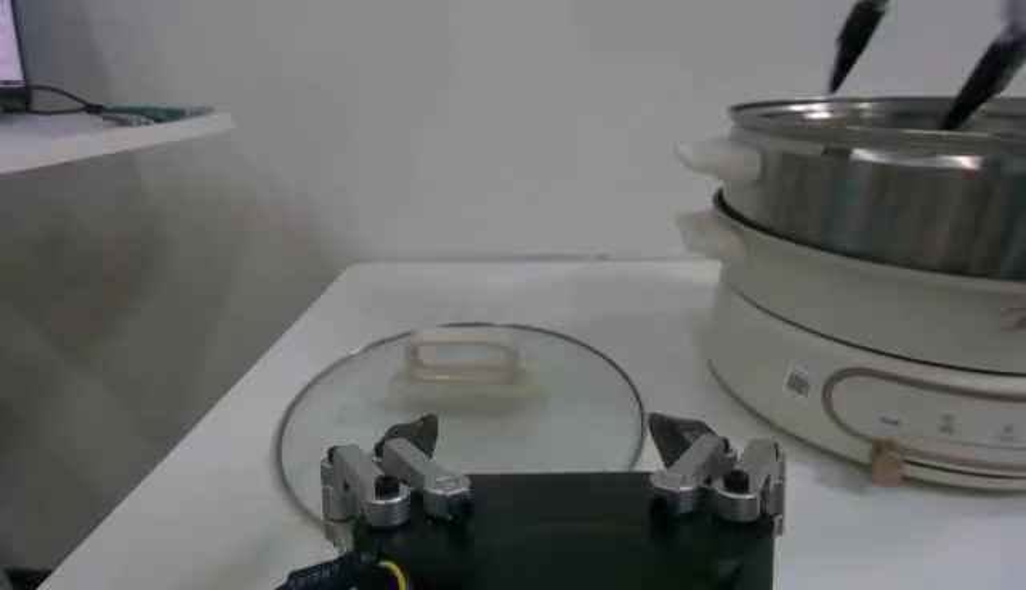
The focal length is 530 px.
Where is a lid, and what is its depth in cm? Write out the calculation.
Location: (533, 398)
Opposite edges: (277, 440), (631, 382)
Size in the image = √((631 - 277)² + (440 - 382)²) = 359 px
Physical size ≈ 28.7 cm
Depth = focal length × physical size / size in the image = 530 × 28.7 / 359 = 42.4 cm
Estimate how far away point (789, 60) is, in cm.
62.1
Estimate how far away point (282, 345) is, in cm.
53.3
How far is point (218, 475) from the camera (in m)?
0.364
